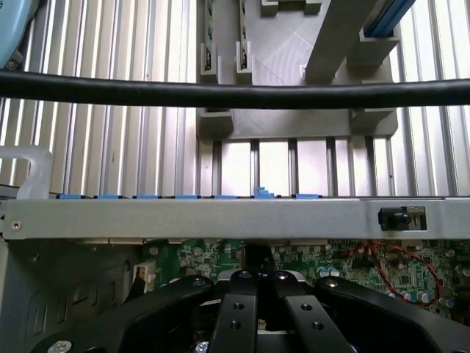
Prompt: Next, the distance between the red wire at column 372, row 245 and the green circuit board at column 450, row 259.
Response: That's roughly 7.2 cm.

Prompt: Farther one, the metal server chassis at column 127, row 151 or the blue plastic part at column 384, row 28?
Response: I'd go with the metal server chassis.

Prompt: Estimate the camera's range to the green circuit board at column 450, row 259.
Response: That's 25.8 cm.

